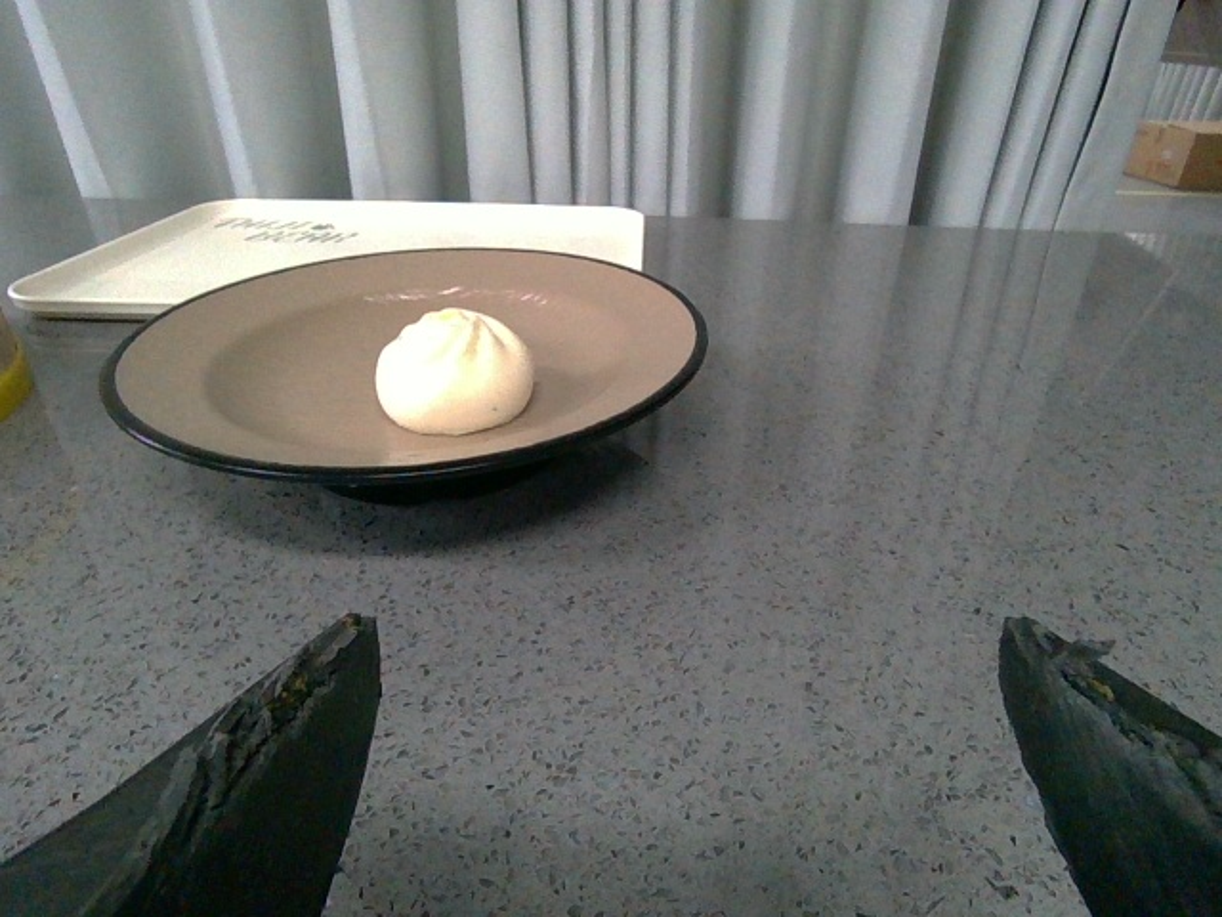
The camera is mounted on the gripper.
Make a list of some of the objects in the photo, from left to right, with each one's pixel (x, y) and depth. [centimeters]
- yellow round object: [16, 383], 35.0 cm
- cream plastic tray: [147, 272], 51.8 cm
- brown plate: [270, 375], 32.4 cm
- white curtain: [1020, 113], 61.6 cm

